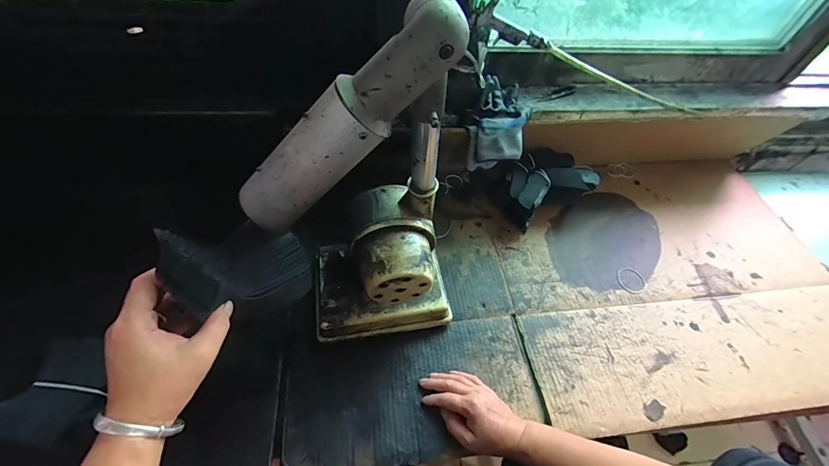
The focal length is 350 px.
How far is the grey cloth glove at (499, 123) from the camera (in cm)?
68.6
